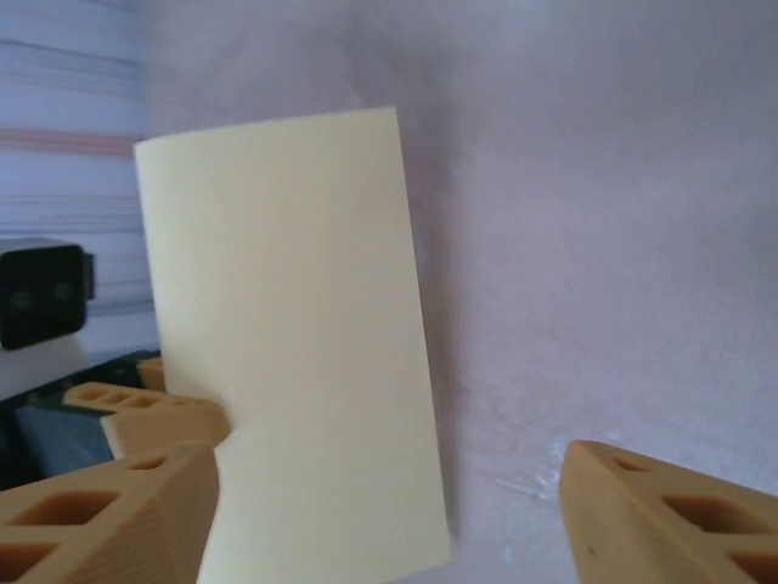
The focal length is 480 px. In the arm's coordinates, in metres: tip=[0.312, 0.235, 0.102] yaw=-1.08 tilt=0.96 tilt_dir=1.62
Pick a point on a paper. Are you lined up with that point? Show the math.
Paper: pixel (276, 219)
Going straight down, the gripper lands at: (628, 375)
Gap right in the image ≈ -0.099 m
Gap up in the image ≈ 0.050 m
Image right, in the arm's axes = (cos(yaw), sin(yaw)) = (cos(-1.08), sin(-1.08)) = (0.471, -0.882)
Image up, in the arm's axes = (-sin(yaw), cos(yaw)) = (0.882, 0.471)
Move = gap right · image right + gap up · image up = -0.099 · (0.471, -0.882) + 0.050 · (0.882, 0.471) = (-0.003, 0.111) m
Goal = tip + move = (0.312, 0.235) + (-0.003, 0.111) = (0.309, 0.346) m
Distance to move = √((-0.003)² + 0.111²) = 0.111 m
Lined up (within 0.02 m)? 0.111 ≥ 0.02, so no
